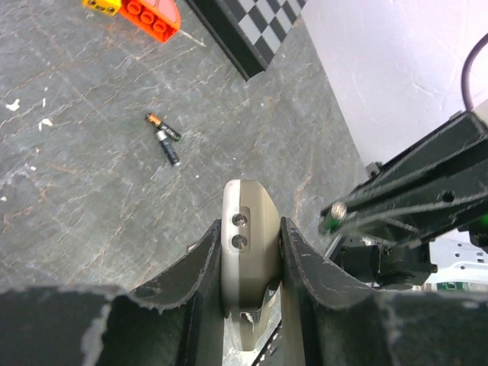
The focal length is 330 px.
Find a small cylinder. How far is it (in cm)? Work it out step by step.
Location: (170, 152)
Edges: (158, 131), (177, 165)
Size in pixels = sqrt((177 - 158)^2 + (165 - 131)^2) = 39 px
Real size ≈ 4.1 cm
Depth = focal length * real size / size in pixels = 330 * 4.1 / 39 = 34.7 cm
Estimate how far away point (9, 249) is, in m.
0.238
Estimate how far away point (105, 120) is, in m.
0.315
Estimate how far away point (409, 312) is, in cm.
3.2
